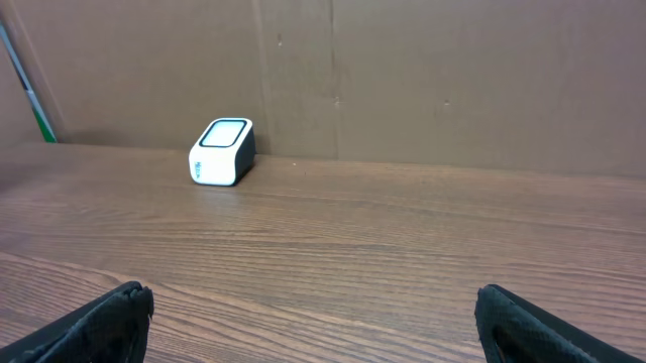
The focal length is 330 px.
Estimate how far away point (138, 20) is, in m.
0.664
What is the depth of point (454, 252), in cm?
38.2
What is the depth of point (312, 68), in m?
0.594
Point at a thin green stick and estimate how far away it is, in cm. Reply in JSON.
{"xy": [29, 96], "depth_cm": 86.9}
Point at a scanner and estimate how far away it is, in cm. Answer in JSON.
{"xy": [221, 151], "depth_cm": 55.7}
